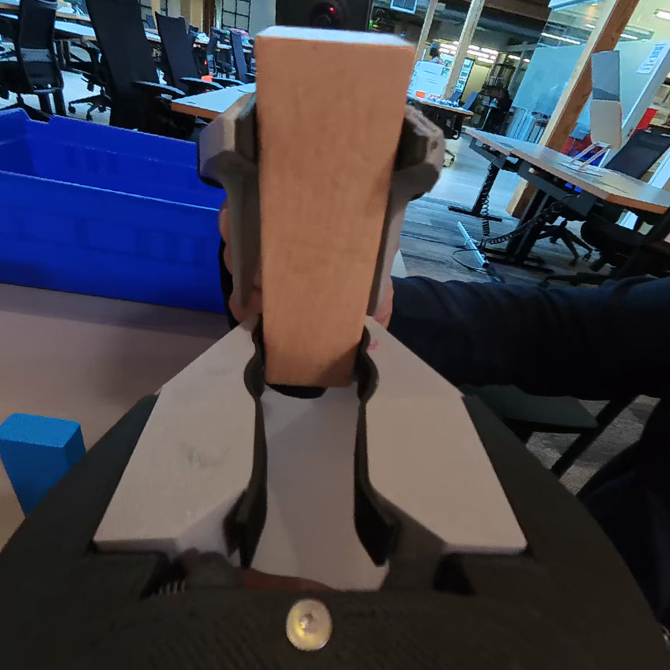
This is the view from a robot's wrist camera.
I want the one farther from the camera, the plain wooden arch block seen at x=326, y=190 or the point at x=54, y=95. -> The point at x=54, y=95 is farther.
Please report the distance between the lens and the point at x=187, y=138. -> 2122 millimetres, roughly.
Which sits further from the lens, the point at x=396, y=314 or the point at x=189, y=126? -> The farther one is the point at x=189, y=126.
Depth estimate for the blue bin seen at x=50, y=200, please. -> The depth is 282 millimetres.
Work out how far the point at x=392, y=434 is from the camera's viewpoint. -> 83 millimetres.
Please compare the point at x=659, y=198 and the point at x=337, y=545 and say which is nearer to the camera. -> The point at x=337, y=545 is closest.
